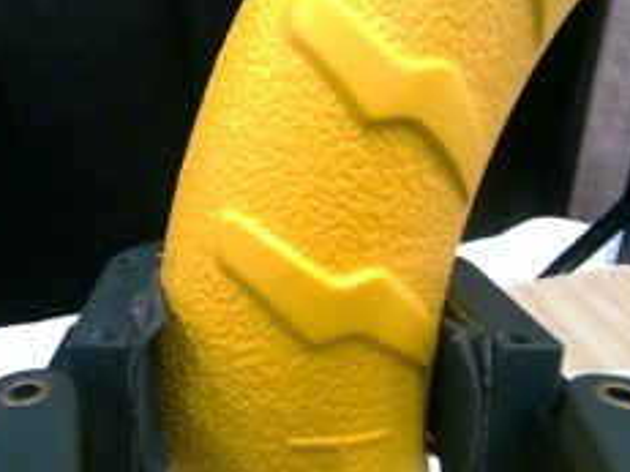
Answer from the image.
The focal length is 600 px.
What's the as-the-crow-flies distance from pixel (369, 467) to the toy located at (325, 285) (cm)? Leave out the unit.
2.7
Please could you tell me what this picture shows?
It shows a close-up of a curved, textured yellow object between two dark gripper jaws.
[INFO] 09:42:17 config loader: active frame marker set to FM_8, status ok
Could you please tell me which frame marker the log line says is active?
FM_8
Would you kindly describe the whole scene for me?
A thick, curved yellow object with a textured surface and raised zigzag shapes stands between the dark jaws of a gripper. Behind it there is a black backdrop, with white material on both sides and a light wood-like surface on the right.
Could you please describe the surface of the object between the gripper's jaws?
It has a wrinkled, pebbly texture with smooth raised zigzag bands across it.
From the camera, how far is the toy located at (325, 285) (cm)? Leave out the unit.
7.4
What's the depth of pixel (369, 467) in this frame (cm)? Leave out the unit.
8.1
